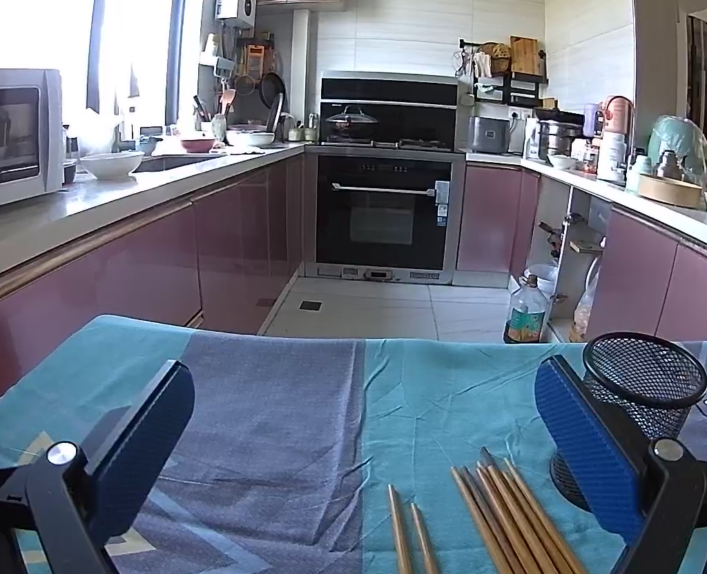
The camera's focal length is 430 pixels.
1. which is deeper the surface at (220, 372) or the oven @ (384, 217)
The oven @ (384, 217) is farther.
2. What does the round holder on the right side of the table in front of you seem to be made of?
It seems to be made of black metal mesh.
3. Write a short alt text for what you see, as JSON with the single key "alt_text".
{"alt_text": "A robot gripper over a cloth-covered table with wooden sticks and a black mesh cup, in a kitchen with purple cabinets."}
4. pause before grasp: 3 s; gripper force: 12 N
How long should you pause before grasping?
3 seconds
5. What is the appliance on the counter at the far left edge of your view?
It is a microwave.
